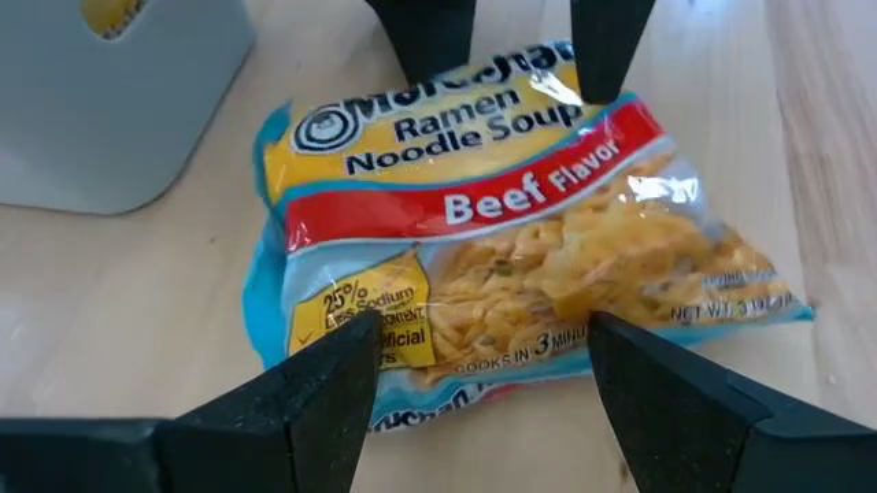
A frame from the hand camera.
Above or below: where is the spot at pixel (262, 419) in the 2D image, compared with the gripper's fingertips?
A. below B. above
A. below
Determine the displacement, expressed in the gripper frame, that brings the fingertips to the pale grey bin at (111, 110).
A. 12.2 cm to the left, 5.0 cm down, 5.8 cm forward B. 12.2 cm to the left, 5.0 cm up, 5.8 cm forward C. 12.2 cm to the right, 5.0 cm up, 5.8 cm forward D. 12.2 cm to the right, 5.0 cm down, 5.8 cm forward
B. 12.2 cm to the left, 5.0 cm up, 5.8 cm forward
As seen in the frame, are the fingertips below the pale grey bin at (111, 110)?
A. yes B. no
A. yes
